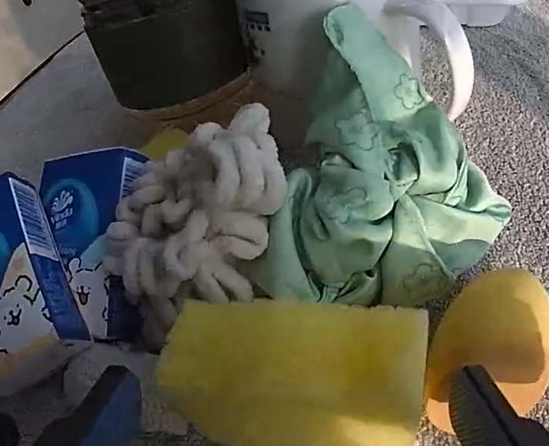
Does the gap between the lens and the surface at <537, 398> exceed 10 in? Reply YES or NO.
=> NO
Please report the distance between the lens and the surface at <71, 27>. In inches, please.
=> 37.0 in from the camera.
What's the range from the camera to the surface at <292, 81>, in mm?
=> Looks like 208 mm.
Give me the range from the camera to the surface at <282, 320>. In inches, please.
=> Somewhere near 4.3 in.
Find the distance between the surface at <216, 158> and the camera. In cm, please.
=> I'd say 13.0 cm.
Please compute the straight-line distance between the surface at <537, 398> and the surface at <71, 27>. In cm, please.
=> Just about 110.6 cm.
